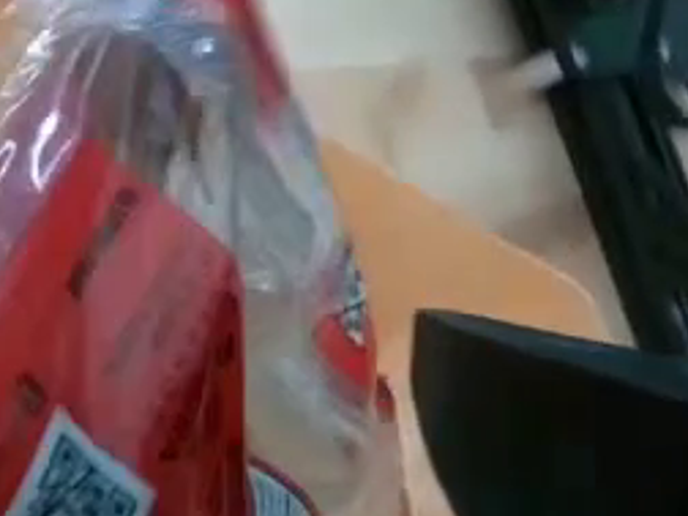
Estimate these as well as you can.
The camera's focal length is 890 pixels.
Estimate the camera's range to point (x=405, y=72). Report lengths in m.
0.364 m
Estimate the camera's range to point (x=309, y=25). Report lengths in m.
0.323 m
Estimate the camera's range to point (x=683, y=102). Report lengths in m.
0.466 m
